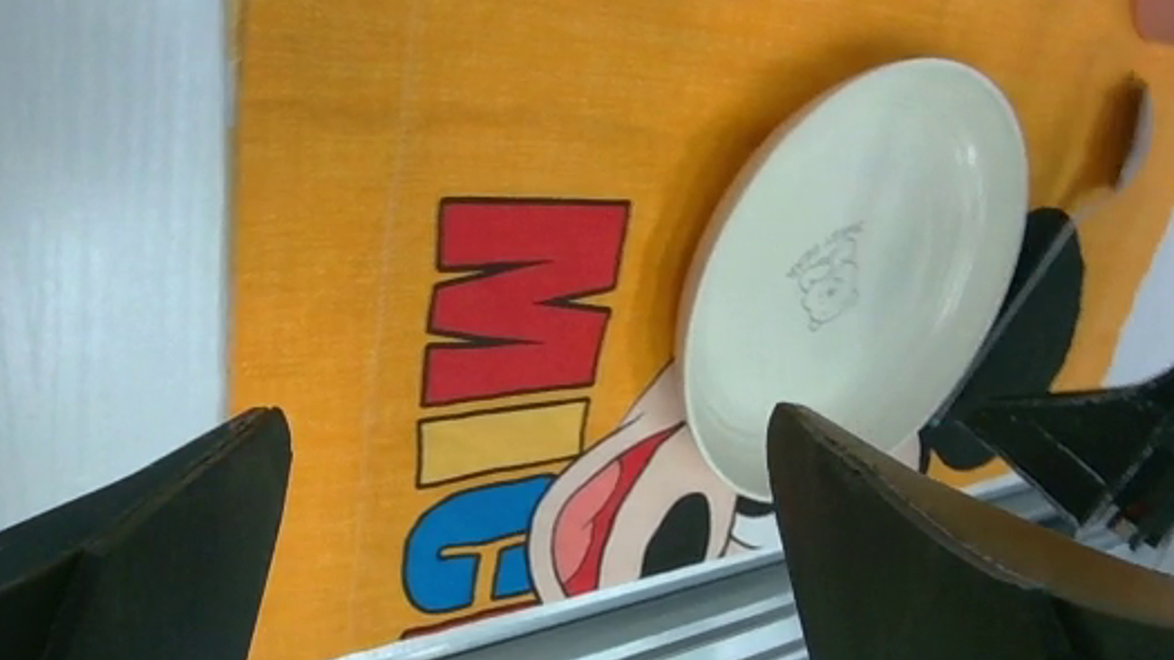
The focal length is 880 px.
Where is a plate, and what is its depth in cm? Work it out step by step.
Pixel: (853, 267)
Opposite edges: (732, 483), (966, 68)
Size in the image = sqrt((966 - 732)**2 + (483 - 68)**2) = 476 px
True size ~ 19.4 cm
Distance from the camera = focal length * true size / size in the image = 880 * 19.4 / 476 = 35.9 cm
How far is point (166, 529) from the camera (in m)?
0.100
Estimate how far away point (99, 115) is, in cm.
22.1
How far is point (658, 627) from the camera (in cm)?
43.0
